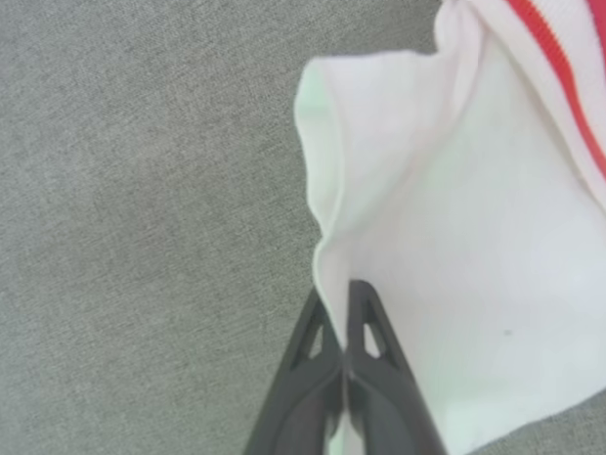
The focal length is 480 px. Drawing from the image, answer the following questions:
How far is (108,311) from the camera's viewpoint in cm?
20.4

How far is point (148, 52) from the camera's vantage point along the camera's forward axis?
0.620ft

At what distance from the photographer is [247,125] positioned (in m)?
0.176

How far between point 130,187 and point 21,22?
0.092m

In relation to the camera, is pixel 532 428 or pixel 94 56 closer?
pixel 532 428

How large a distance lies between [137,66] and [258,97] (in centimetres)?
5.4

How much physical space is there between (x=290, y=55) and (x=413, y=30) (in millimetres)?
44

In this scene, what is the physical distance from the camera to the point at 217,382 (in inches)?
7.49

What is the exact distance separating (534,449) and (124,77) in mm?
204

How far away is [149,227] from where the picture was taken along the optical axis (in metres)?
0.193

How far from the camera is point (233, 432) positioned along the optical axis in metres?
0.191

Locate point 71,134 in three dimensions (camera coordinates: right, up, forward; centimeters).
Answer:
(-9.5, 3.8, 20.4)

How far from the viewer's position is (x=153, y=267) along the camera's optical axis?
0.194 m

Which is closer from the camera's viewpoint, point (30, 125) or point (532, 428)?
point (532, 428)

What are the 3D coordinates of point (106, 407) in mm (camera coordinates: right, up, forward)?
(-83, -76, 211)

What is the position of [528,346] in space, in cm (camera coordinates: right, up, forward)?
(6.6, -3.5, 13.6)

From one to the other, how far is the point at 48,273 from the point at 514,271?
0.188 metres

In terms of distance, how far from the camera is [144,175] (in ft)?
0.632

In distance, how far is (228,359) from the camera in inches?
7.39

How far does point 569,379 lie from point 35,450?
9.04 inches

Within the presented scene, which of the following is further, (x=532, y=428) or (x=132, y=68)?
(x=132, y=68)
